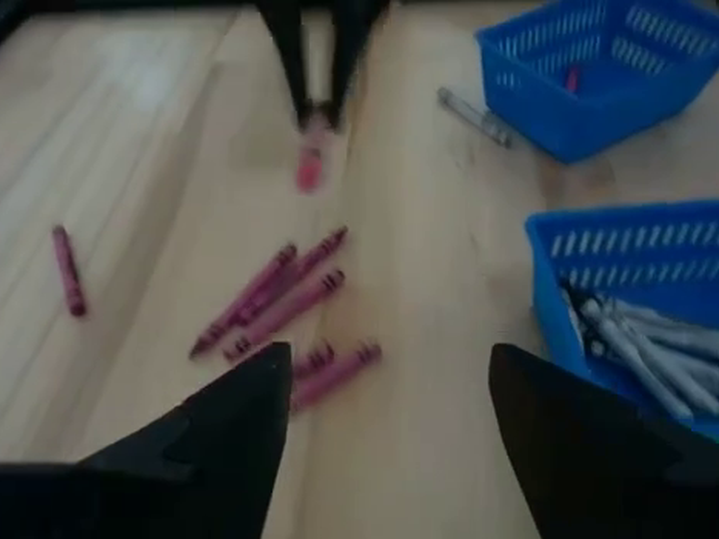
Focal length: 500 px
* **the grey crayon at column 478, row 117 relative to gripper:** right: 3.4 inches, up: 1.7 inches, forward: 11.9 inches
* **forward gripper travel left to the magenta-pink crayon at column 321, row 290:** 6.9 inches
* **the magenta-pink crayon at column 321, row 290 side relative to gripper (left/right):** left
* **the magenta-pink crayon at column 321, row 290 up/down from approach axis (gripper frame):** down: 1.9 inches
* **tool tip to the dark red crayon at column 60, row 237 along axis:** 8.8 inches
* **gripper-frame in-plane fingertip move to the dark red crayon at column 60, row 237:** left: 8.0 inches, down: 1.2 inches
